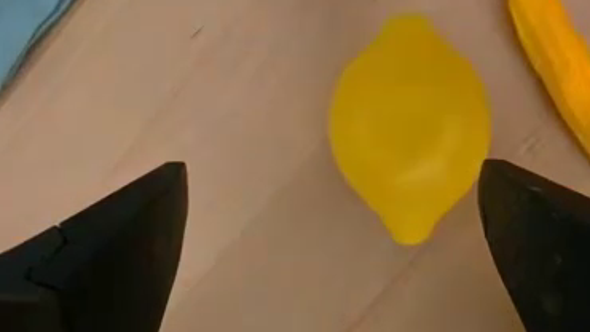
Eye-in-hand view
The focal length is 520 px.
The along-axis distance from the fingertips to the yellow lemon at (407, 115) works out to 2.3 cm.
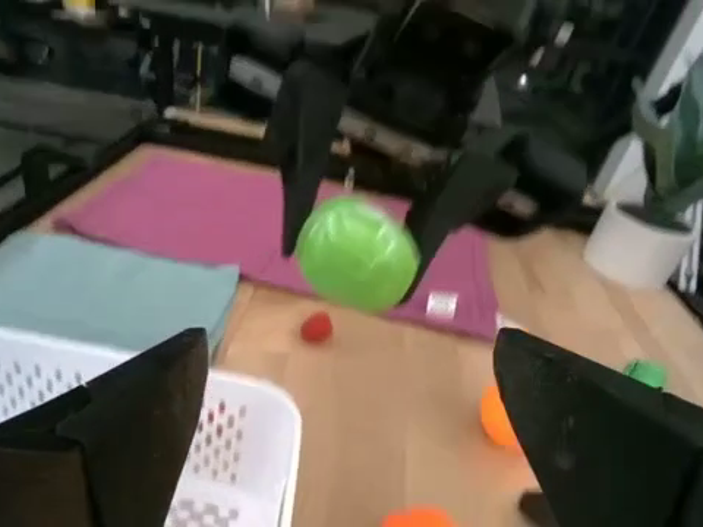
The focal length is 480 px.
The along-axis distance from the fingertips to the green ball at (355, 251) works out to 7.5 cm.
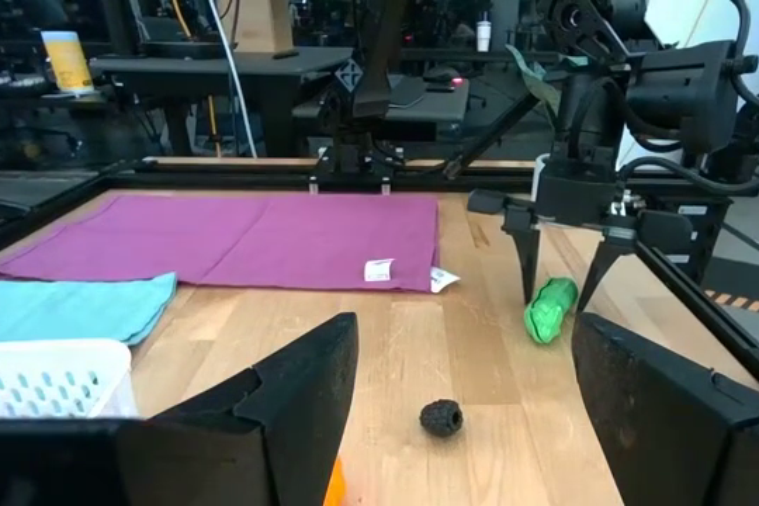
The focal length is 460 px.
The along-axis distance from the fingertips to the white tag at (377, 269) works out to 32.6 cm.
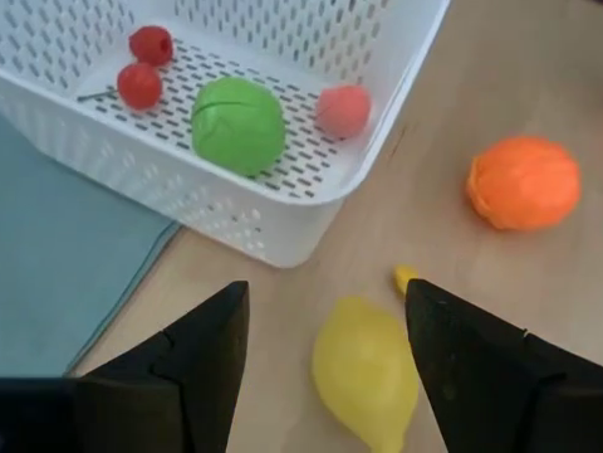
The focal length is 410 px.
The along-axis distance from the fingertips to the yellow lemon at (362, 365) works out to 2.9 cm.
